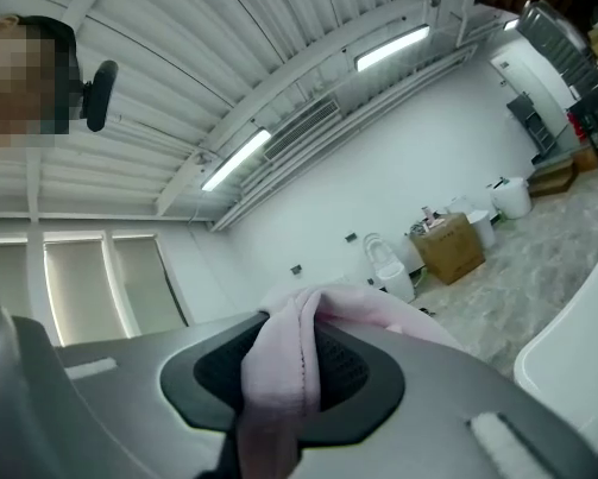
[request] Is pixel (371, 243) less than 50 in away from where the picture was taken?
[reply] nope
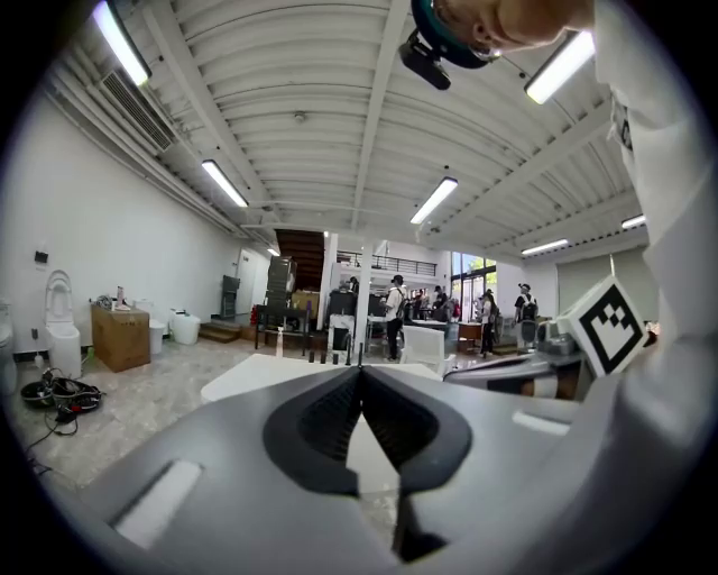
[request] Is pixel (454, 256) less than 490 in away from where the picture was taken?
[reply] yep
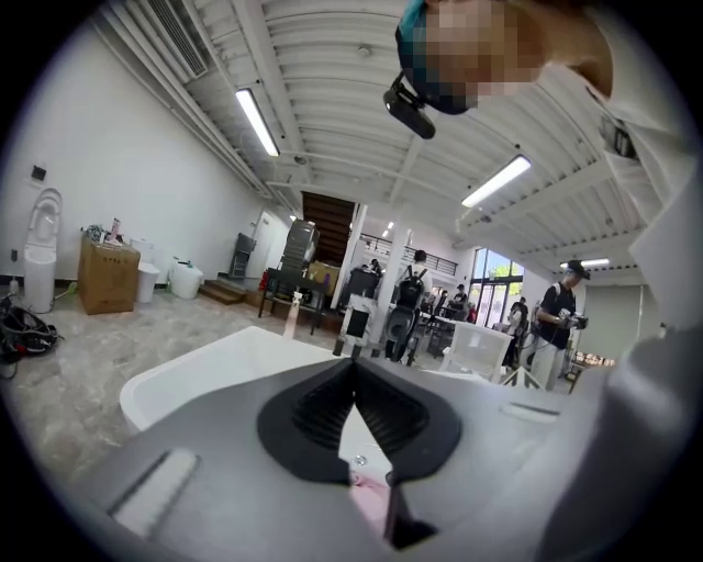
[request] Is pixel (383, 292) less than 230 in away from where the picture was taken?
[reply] yep
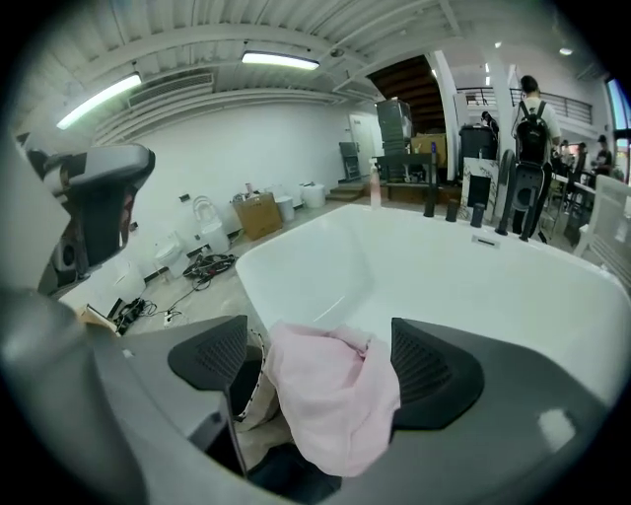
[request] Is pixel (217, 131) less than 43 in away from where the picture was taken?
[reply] nope
